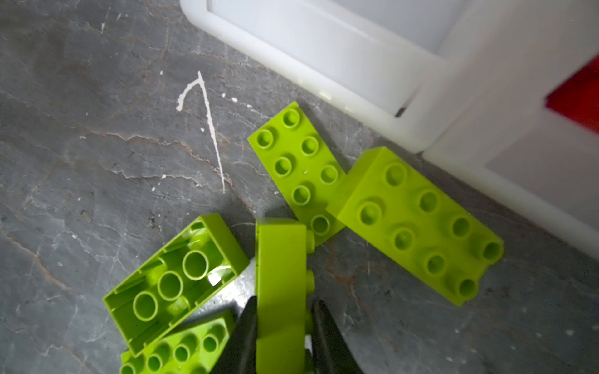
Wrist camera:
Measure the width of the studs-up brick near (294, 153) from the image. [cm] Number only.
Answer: 3.0
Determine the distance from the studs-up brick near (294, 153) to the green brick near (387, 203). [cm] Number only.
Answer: 4.8
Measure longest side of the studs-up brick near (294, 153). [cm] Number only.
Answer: 6.1
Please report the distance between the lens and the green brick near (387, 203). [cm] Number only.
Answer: 7.9
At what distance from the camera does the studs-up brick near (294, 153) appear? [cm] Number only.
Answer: 10.5
